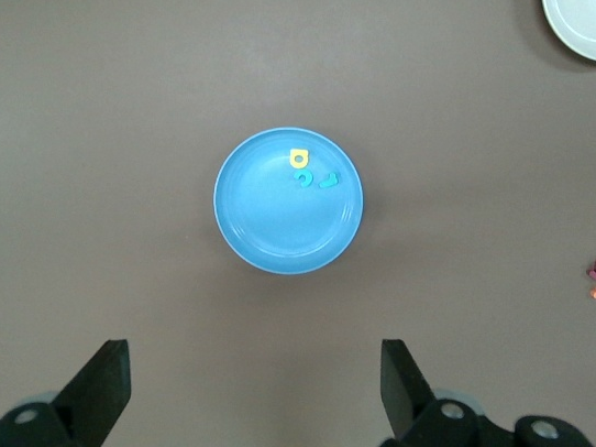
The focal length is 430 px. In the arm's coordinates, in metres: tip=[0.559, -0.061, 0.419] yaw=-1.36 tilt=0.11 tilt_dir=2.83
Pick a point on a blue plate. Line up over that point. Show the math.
Blue plate: pixel (258, 227)
Going straight down, the gripper lands at: (293, 177)
Offset right in the image: about -0.047 m
Offset up in the image: about -0.068 m
Image right, in the arm's axes = (cos(yaw), sin(yaw)) = (cos(-1.36), sin(-1.36)) = (0.209, -0.978)
Image up, in the arm's axes = (-sin(yaw), cos(yaw)) = (0.978, 0.209)
Move = offset right * image right + offset up * image up = -0.047 * (0.209, -0.978) + (-0.068) * (0.978, 0.209) = (-0.076, 0.032) m
New position = tip + move = (0.559, -0.061) + (-0.076, 0.032) = (0.483, -0.029) m
Distance to move = sqrt((-0.076)^2 + 0.032^2) = 0.082 m
Lined up before moving (within 0.02 m)? 0.082 >= 0.02, so no
